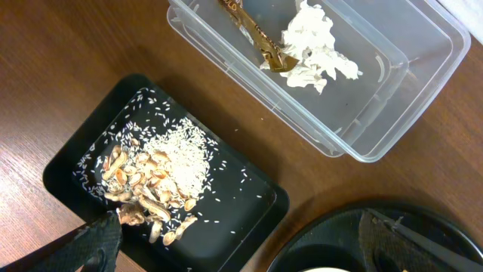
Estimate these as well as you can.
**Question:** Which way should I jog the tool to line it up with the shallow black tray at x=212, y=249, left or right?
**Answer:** left

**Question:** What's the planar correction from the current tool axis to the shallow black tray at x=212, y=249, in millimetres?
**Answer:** left: 42 mm, down: 221 mm

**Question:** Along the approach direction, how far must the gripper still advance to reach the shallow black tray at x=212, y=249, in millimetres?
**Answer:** 168 mm

